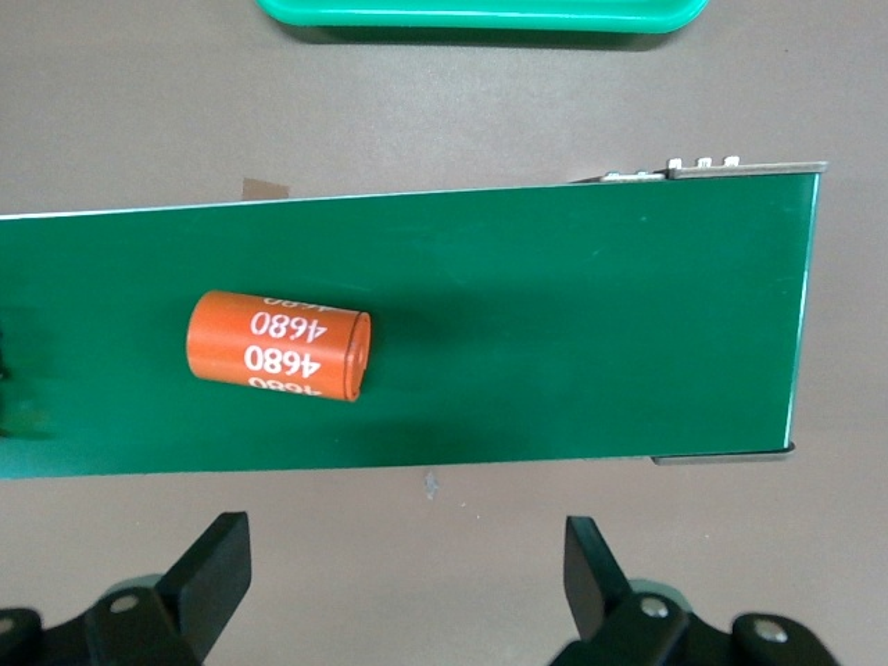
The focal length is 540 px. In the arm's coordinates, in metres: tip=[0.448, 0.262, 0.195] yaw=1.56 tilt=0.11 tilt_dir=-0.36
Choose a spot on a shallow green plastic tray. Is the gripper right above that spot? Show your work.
Shallow green plastic tray: at (625, 21)
Spot straight below the gripper: (433, 393)
Error right in the image ≈ 0.105 m
Error up in the image ≈ 0.195 m
Image right, in the arm's axes = (cos(yaw), sin(yaw)) = (cos(1.56), sin(1.56)) = (0.011, 1.000)
Image up, in the arm's axes = (-sin(yaw), cos(yaw)) = (-1.000, 0.011)
Move = error right · image right + error up · image up = 0.105 · (0.011, 1.000) + 0.195 · (-1.000, 0.011) = (-0.194, 0.107) m
Target = tip + move = (0.448, 0.262) + (-0.194, 0.107) = (0.254, 0.369) m
Length of the move = √((-0.194)² + 0.107²) = 0.222 m
Lined up (within 0.02 m)? 0.222 ≥ 0.02, so no
